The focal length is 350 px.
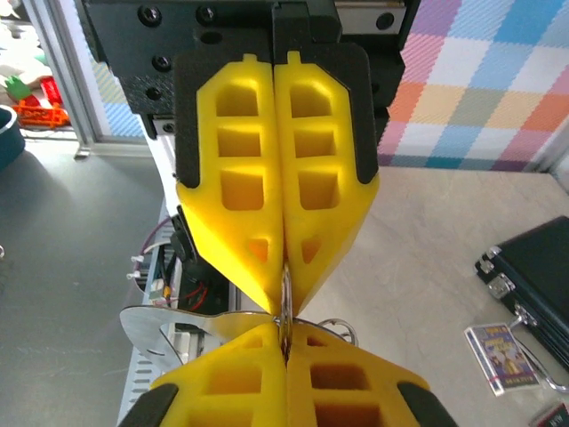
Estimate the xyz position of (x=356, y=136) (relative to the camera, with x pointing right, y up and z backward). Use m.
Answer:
(0.020, 0.020, -0.089)

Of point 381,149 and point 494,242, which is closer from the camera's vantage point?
point 494,242

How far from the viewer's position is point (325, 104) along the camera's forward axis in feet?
0.306

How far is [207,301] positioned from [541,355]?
47.9cm

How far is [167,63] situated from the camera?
4.38 inches

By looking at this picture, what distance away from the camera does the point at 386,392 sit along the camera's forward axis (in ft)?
0.197

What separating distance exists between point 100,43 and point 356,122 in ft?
0.266

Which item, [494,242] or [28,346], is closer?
[28,346]

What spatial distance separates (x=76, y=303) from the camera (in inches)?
18.50

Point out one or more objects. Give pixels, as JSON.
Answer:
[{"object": "keyring", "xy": [169, 322]}]

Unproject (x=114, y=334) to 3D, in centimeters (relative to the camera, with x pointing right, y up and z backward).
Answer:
(-21.5, -15.5, -44.9)

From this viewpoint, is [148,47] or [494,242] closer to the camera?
[148,47]

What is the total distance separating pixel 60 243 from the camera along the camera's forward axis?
529mm

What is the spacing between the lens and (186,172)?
8.4cm

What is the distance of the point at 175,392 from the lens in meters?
0.062

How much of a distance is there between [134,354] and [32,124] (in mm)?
557

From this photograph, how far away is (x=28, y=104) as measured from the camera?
72.4cm

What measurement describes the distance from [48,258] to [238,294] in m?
0.285
